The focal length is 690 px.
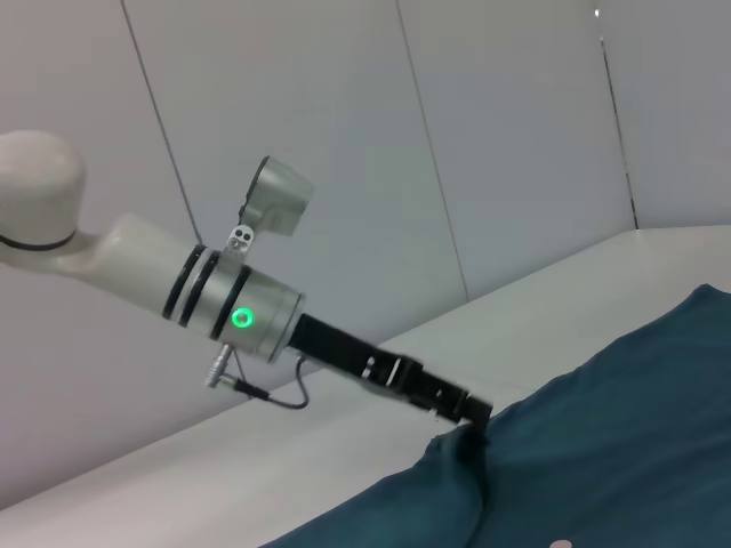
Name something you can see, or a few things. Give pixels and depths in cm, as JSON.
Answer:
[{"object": "fabric", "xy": [452, 451], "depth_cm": 58.9}]

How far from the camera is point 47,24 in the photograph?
0.815 m

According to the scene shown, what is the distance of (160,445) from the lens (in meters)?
0.853

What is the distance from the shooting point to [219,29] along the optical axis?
2.994 ft

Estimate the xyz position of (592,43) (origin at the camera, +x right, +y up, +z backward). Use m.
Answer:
(0.384, 0.407, -1.220)

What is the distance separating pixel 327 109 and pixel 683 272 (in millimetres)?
543

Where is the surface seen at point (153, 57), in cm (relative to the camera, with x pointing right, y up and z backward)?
(-27.4, 27.5, -87.4)

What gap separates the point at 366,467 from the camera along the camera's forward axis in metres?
0.632

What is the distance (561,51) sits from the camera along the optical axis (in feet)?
3.903

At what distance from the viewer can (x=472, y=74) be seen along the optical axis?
1.108m

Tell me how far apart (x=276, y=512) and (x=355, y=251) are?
496mm

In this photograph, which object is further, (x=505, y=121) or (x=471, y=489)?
(x=505, y=121)

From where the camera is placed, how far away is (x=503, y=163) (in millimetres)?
1145

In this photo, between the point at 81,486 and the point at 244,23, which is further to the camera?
the point at 244,23

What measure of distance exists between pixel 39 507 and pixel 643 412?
62.9 cm

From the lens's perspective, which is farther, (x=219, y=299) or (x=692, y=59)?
(x=692, y=59)

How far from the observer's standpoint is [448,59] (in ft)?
3.560

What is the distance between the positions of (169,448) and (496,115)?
2.336 ft
